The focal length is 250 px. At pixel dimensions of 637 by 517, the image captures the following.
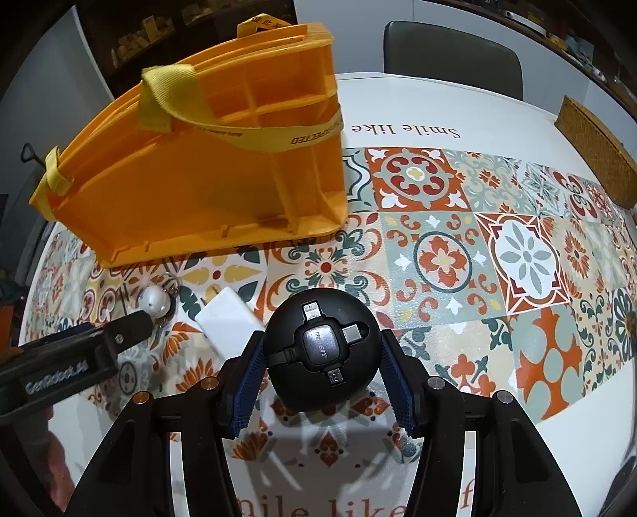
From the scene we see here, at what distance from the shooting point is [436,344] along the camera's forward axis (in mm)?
149

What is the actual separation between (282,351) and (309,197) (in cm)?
11.2

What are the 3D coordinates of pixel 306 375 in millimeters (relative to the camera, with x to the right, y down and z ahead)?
(-6, 42, 95)

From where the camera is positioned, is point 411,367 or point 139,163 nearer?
point 411,367

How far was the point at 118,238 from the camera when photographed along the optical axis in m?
0.186

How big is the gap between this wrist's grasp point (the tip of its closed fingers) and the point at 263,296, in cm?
7.0

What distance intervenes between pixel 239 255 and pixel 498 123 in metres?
0.442

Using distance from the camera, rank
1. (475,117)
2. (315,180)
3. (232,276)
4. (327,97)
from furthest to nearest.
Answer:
(475,117), (232,276), (315,180), (327,97)

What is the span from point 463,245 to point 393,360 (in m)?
0.140

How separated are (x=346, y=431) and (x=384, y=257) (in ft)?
0.418

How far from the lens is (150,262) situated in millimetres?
212

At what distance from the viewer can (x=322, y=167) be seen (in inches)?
6.40

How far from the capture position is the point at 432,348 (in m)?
0.148

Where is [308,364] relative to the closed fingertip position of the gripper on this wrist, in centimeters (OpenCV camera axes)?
(-0.7, 0.1, -3.4)

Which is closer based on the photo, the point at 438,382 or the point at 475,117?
the point at 438,382

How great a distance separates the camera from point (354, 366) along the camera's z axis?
0.317 ft

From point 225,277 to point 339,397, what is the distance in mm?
138

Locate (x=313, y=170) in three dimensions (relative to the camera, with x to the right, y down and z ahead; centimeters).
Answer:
(-0.6, -6.6, 14.8)

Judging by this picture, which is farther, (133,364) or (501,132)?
(501,132)

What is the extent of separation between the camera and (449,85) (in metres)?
0.346

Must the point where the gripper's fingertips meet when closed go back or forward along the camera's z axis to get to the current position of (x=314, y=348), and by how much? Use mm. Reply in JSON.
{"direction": "back", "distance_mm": 31}

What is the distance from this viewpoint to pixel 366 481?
0.371 feet

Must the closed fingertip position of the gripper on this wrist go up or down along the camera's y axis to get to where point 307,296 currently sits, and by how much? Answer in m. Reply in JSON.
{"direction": "up", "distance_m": 0.026}

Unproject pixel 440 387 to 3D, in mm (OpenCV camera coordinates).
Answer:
(40, 38, 70)

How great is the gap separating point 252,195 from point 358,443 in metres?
0.180

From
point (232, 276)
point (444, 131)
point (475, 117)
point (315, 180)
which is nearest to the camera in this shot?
point (315, 180)

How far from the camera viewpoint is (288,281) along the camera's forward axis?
0.600 ft
